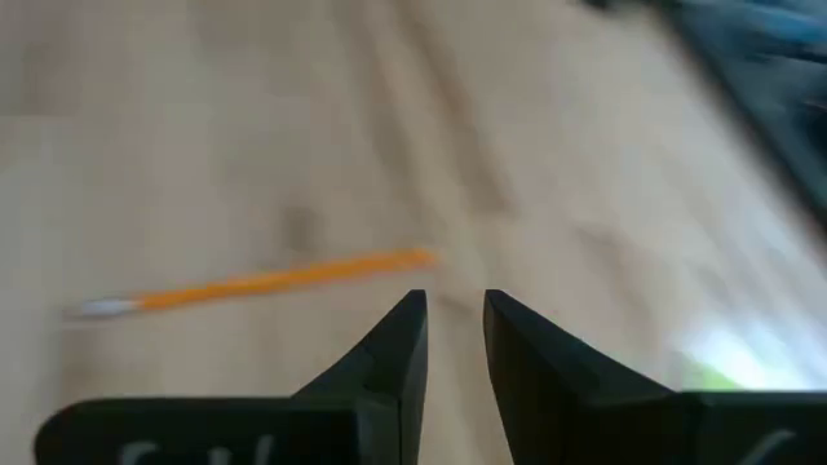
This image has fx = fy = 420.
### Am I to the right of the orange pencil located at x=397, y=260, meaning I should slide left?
yes

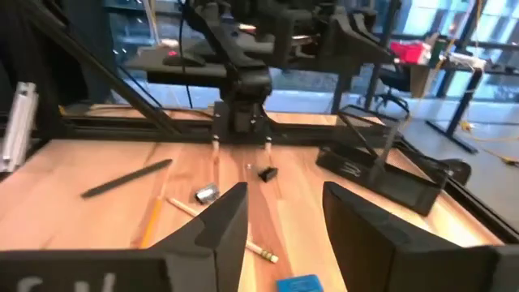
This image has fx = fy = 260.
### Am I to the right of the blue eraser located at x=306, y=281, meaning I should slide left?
no

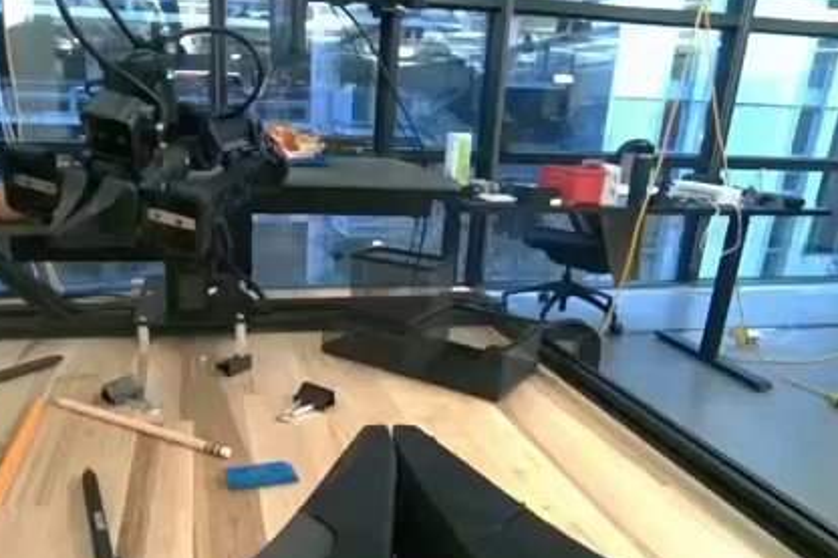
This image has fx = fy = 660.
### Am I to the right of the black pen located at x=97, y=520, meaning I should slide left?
yes

